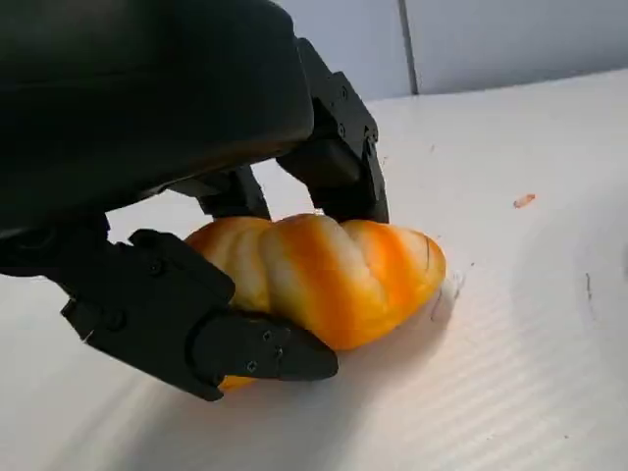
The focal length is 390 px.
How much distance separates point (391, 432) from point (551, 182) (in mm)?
163

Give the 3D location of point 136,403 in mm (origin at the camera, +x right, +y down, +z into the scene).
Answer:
(-66, 60, 138)

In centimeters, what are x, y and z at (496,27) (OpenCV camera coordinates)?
(17.2, -20.5, 37.3)

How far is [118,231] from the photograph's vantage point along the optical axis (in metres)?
0.303

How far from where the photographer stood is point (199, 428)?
12.2 cm

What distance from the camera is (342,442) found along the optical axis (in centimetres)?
10.6

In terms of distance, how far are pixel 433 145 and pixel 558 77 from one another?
0.195 metres

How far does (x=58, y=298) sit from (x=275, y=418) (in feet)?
0.574

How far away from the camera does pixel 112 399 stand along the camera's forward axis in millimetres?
142

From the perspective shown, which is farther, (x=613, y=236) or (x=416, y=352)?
(x=613, y=236)

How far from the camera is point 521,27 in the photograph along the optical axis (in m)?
0.364

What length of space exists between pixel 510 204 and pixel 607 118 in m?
0.132

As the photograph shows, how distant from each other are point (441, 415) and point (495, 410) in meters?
0.014

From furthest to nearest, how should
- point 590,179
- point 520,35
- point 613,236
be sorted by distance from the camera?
point 520,35 → point 590,179 → point 613,236

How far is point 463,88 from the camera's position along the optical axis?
418 millimetres

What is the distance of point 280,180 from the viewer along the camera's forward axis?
30.8 cm

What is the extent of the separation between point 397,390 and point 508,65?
0.389m

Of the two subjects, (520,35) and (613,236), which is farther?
(520,35)

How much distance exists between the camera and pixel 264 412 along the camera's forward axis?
12.1 centimetres

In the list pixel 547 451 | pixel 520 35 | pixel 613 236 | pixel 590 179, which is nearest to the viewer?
pixel 547 451

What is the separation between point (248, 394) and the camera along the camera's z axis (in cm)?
12.9

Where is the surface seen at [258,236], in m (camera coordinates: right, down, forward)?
(-0.018, 0.000, 0.117)

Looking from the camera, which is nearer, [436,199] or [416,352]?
[416,352]
